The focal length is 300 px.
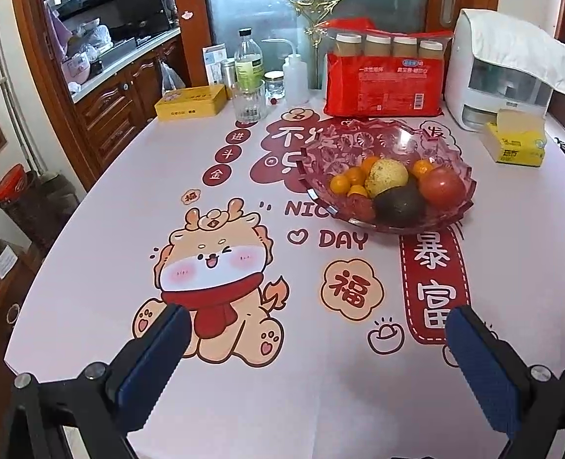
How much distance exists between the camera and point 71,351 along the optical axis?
0.340 metres

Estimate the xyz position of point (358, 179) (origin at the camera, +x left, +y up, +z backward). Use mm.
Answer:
(-119, 80, -463)

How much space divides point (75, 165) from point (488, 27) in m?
1.643

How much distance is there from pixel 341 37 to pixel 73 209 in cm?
156.2

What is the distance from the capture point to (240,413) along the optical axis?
28.7 cm

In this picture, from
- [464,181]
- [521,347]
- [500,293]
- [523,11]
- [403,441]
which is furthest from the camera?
[523,11]

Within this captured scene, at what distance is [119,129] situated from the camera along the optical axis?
1.496 metres

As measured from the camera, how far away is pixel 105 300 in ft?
1.302

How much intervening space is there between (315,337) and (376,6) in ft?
2.558

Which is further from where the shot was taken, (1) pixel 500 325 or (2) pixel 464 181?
(2) pixel 464 181

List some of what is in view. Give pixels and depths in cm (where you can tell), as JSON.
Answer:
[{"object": "scalloped pink glass bowl", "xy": [457, 173]}, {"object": "yellowish round fruit", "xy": [386, 176], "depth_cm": 41.0}, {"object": "dark avocado", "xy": [399, 204], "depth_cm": 36.6}, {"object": "cartoon-dragon cloth", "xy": [539, 262], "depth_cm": 35.5}, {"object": "flat yellow tin", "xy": [191, 103], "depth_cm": 71.1}, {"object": "white squeeze bottle", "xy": [295, 77], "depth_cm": 67.8}]

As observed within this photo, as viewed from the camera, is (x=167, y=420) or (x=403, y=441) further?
(x=167, y=420)

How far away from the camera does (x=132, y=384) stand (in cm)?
7.0

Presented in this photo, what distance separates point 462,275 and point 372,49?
0.496 m

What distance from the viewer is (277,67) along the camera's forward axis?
743 mm

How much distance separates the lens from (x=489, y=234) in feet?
1.328

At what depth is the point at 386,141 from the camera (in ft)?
1.694

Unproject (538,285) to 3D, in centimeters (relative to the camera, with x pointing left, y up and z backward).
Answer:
(-38.1, -8.9, -32.9)
